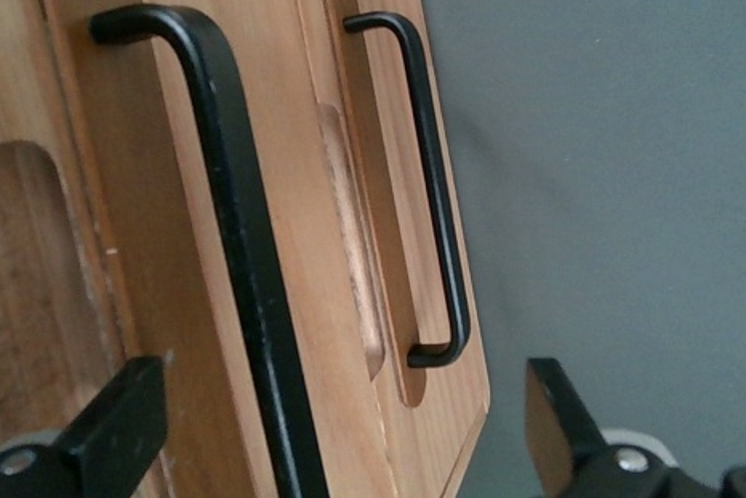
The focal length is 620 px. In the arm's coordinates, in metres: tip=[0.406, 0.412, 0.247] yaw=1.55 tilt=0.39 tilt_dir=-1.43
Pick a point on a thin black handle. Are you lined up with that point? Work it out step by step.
Thin black handle: at (426, 356)
Spot straight below the gripper: (518, 165)
Gap right in the image ≈ -0.020 m
Gap up in the image ≈ -0.068 m
Image right, in the arm's axes = (cos(yaw), sin(yaw)) = (cos(1.55), sin(1.55)) = (0.021, 1.000)
Image up, in the arm's axes = (-sin(yaw), cos(yaw)) = (-1.000, 0.021)
Move = gap right × image right + gap up × image up = -0.020 × (0.021, 1.000) + (-0.068) × (-1.000, 0.021) = (0.068, -0.021) m
Target = tip + move = (0.406, 0.412) + (0.068, -0.021) = (0.474, 0.391) m
Distance to move = √(0.068² + (-0.021)²) = 0.071 m
Lined up (within 0.02 m)? 0.071 ≥ 0.02, so no
